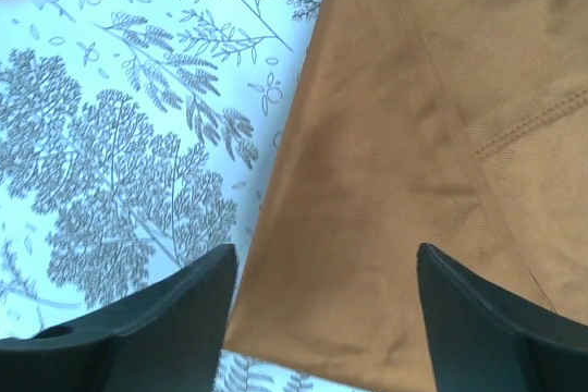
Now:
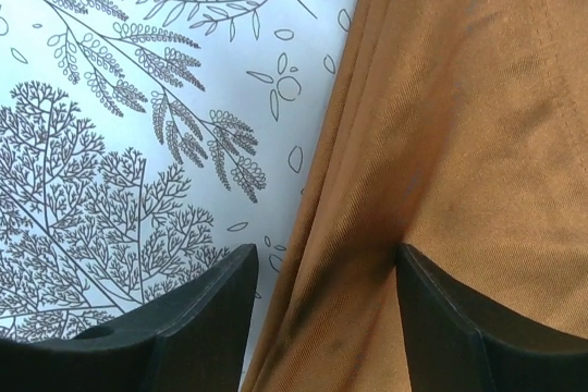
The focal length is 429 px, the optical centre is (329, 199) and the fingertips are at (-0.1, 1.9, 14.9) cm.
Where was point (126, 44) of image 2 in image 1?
[171, 66]
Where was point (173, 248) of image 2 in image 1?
[195, 199]
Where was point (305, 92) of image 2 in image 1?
[285, 97]
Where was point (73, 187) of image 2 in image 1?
[131, 158]
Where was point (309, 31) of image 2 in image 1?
[288, 59]
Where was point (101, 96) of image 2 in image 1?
[153, 99]
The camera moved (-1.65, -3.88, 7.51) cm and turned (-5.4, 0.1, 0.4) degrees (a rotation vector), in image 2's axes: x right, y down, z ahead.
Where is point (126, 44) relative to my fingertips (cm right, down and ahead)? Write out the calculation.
In image 1: (171, 66)
Lens distortion: small
Without the rotation = (171, 66) rotated by (5.4, -0.1, -0.4) degrees = (164, 21)
Shift in x = 164 - 126 = 38 px
Pixels from centre = 164 - 329 = -165 px
Depth = (focal length * move right - pixels from centre * move ahead) / shift = (429 * (-1.65) - (-165) * 7.51) / 38 = (-707.85 - (-1239.15)) / 38 = 531.3 / 38 = 14.0 cm
Right of the camera = (x - centre x) * depth / focal length = (126 - 329) * 14.0 / 429 = -6.6 cm
Down from the camera = (y - centre y) * depth / focal length = (44 - 199) * 14.0 / 429 = -5.1 cm
From the fingertips = (right, down, depth) - fingertips = (-6.6, -5.1, 14.0) - (-0.1, 1.9, 14.9) = (-6.5, -7.0, -0.9) cm
Between the fingers? no
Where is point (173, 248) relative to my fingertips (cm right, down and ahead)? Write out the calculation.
In image 1: (195, 199)
Lens distortion: small
Without the rotation = (195, 199) rotated by (5.4, -0.1, -0.4) degrees = (193, 159)
Shift in y = 159 - 248 = -89 px
Pixels from centre = 159 - 199 = -40 px
Depth = (focal length * move down - pixels from centre * move ahead) / shift = (429 * (-3.88) - (-40) * 7.51) / (-89) = (-1664.52 - (-300.4)) / (-89) = -1364.12 / (-89) = 15.3 cm
Right of the camera = (x - centre x) * depth / focal length = (173 - 329) * 15.3 / 429 = -5.6 cm
Down from the camera = (y - centre y) * depth / focal length = (248 - 199) * 15.3 / 429 = 1.7 cm
From the fingertips = (right, down, depth) - fingertips = (-5.6, 1.7, 15.3) - (-0.1, 1.9, 14.9) = (-5.5, -0.2, 0.4) cm
Between the fingers? no
